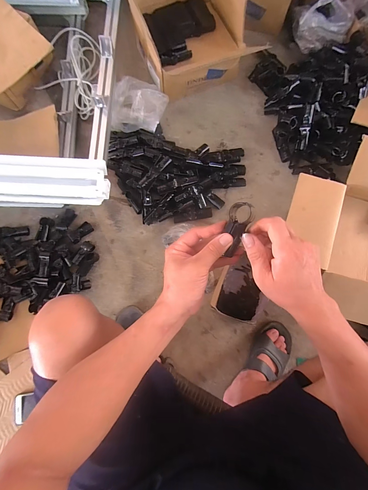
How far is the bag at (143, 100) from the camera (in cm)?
80.8
